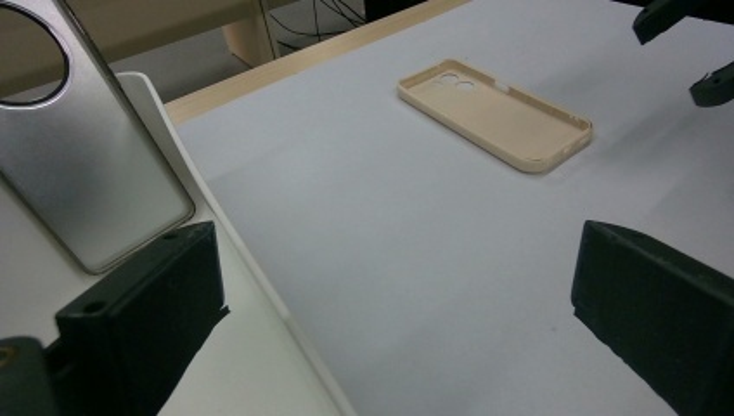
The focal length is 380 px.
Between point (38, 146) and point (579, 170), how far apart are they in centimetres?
35.3

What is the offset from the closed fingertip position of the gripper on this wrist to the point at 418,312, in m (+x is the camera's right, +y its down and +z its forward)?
(0.019, 0.051, 0.099)

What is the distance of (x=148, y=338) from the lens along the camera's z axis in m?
0.065

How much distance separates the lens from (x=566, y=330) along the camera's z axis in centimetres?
19.9

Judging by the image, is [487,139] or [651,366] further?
[487,139]

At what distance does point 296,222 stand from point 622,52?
386 mm

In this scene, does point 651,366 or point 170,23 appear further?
point 170,23

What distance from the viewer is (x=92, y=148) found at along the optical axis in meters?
0.227

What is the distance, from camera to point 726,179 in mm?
265

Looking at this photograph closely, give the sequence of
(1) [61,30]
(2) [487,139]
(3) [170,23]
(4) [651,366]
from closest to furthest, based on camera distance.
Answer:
(4) [651,366] < (1) [61,30] < (2) [487,139] < (3) [170,23]

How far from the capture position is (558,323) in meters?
0.202

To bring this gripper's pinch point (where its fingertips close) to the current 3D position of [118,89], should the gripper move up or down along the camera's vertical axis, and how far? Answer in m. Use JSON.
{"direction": "up", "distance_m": 0.081}

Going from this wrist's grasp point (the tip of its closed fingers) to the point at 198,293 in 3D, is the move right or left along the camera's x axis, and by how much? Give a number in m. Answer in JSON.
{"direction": "left", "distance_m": 0.046}

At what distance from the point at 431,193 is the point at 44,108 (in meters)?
0.245

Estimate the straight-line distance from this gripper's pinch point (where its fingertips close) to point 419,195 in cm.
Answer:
16.7

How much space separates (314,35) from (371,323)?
6.972 ft

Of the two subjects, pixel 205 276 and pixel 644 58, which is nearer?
pixel 205 276

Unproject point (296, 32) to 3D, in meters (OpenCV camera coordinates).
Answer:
(-0.392, -0.989, 2.100)

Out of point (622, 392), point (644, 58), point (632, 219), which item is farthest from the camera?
point (644, 58)

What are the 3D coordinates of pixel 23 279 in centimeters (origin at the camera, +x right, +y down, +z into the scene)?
(-19.3, 4.0, 20.9)

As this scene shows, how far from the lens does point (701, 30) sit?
0.408 metres

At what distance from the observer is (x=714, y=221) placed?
24.0 centimetres

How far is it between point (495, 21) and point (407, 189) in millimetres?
325

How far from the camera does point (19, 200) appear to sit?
0.692ft

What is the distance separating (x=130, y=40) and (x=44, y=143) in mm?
1456

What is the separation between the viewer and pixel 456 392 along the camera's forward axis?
182 mm

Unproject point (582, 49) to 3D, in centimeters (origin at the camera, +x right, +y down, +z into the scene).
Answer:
(23.5, -17.3, 40.5)
